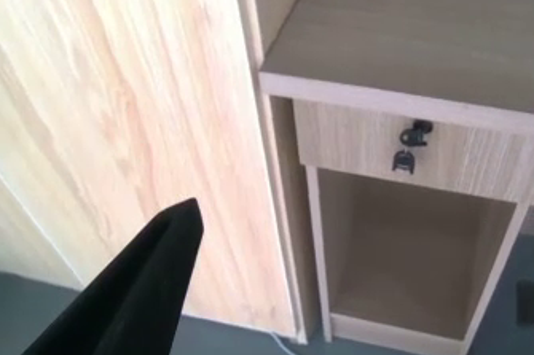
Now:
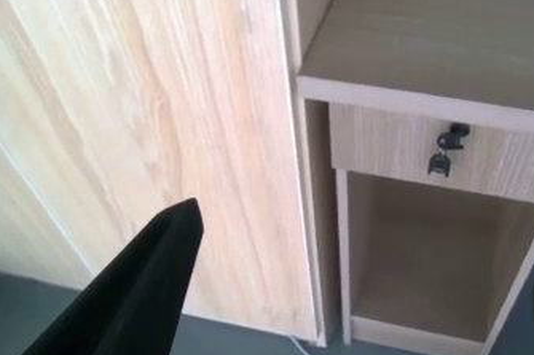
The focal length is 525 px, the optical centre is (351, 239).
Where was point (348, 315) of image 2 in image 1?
[327, 313]
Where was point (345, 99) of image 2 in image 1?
[308, 95]
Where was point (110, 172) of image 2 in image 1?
[82, 168]
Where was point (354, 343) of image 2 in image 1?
[335, 340]
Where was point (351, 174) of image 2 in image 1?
[321, 171]
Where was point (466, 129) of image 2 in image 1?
[429, 126]
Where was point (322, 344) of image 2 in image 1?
[303, 341]
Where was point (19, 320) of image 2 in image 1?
[2, 316]
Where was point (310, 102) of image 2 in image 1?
[274, 98]
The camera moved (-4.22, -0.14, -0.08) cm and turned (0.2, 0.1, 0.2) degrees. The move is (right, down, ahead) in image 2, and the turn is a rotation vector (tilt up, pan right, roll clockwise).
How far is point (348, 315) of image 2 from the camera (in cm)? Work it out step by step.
Same point in image 1: (327, 313)
Lens distortion: small
Corrected for the turn = (327, 313) rotated by (-0.2, -0.1, -0.2) degrees = (326, 315)
Parallax in x = 326 − 348 = -22 px
Pixels from centre = 326 − 351 = -25 px
Depth = (focal length × move right − pixels from centre × move ahead) ÷ parallax = (525 × (-4.22) − (-25) × (-0.08)) ÷ (-22) = (-2215.5 − 2) ÷ (-22) = -2217.5 ÷ (-22) = 100.8 cm
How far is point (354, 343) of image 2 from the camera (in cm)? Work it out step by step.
Same point in image 1: (335, 340)
Lens distortion: small
Corrected for the turn = (335, 340) rotated by (-0.2, -0.1, -0.2) degrees = (334, 342)
Parallax in x = 334 − 354 = -20 px
Pixels from centre = 334 − 351 = -17 px
Depth = (focal length × move right − pixels from centre × move ahead) ÷ parallax = (525 × (-4.22) − (-17) × (-0.08)) ÷ (-20) = (-2215.5 − 1.36) ÷ (-20) = -2216.86 ÷ (-20) = 110.8 cm
